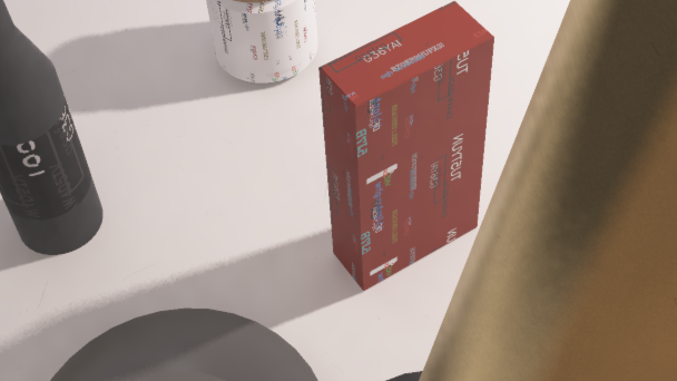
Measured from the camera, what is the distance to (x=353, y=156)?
0.618 meters

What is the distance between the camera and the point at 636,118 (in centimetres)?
25.0

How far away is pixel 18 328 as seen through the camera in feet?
2.338

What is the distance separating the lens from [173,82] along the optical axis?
84.4cm

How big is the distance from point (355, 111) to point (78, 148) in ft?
0.704

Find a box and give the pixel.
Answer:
(405, 142)

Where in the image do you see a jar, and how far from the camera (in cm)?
(261, 2), 77.4 cm

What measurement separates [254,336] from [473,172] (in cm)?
17.0

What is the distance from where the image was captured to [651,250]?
0.270 m

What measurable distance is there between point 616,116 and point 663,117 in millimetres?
12

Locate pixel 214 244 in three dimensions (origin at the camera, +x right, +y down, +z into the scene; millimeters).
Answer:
(-84, 37, 748)

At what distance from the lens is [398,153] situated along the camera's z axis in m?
0.633

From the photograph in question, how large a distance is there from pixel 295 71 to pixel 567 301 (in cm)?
55.5

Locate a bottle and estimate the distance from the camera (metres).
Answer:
(18, 111), 0.639 metres

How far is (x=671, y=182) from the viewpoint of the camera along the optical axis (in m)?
0.254

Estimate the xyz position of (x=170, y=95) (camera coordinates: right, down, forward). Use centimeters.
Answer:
(-12.7, -7.2, 83.6)

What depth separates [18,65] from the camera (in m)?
0.629
